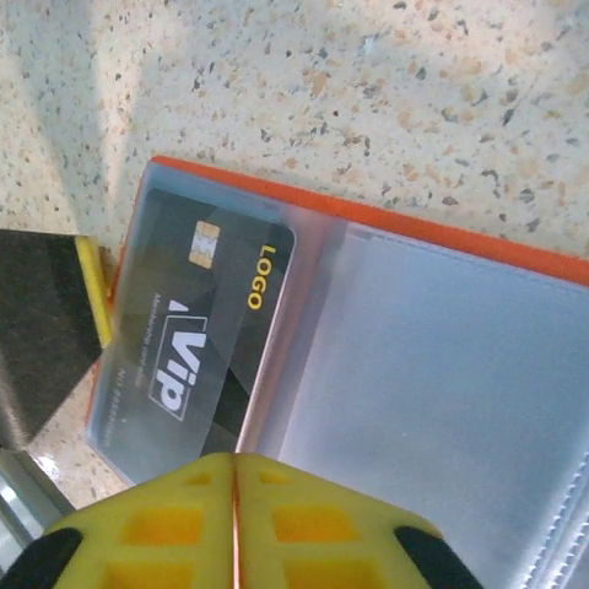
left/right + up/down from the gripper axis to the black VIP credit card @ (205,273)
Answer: It's 7mm left and 22mm up in the gripper's frame.
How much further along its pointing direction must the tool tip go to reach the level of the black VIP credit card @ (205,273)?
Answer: About 48mm, forward only.
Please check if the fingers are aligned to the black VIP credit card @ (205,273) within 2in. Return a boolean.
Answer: true
